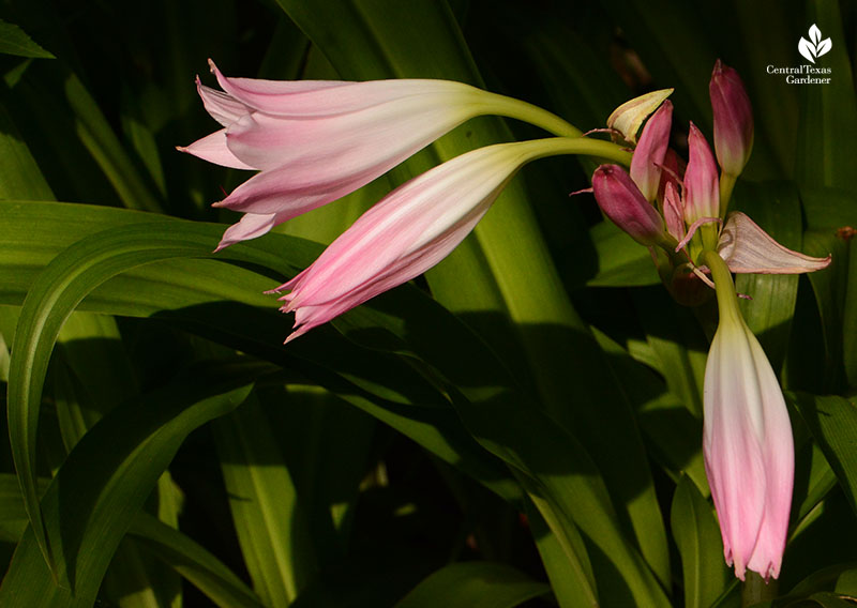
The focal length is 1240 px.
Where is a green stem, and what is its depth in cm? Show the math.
Position in the image: (572, 149)
Edges: (501, 145), (630, 152)
Size in the image = √((630 − 501)² + (152 − 145)²) = 129 px
True size ≈ 4.4 cm
Distance from the camera = focal length × true size / size in the image = 1240 × 4.4 / 129 = 42.3 cm
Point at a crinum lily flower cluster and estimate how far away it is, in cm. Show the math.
Position in the image: (468, 185)
Edges: (200, 84), (779, 389)
Size in the image = √((779 − 200)² + (389 − 84)²) = 654 px
True size ≈ 20.9 cm
Distance from the camera = focal length × true size / size in the image = 1240 × 20.9 / 654 = 39.6 cm
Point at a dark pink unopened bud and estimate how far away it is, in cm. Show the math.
Position in the image: (731, 119)
Edges: (718, 59), (737, 175)
Size in the image = √((737 − 718)² + (175 − 59)²) = 118 px
True size ≈ 4.1 cm
Distance from the camera = focal length × true size / size in the image = 1240 × 4.1 / 118 = 43.1 cm
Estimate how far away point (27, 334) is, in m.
0.456
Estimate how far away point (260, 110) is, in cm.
38.2
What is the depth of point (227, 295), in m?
0.562
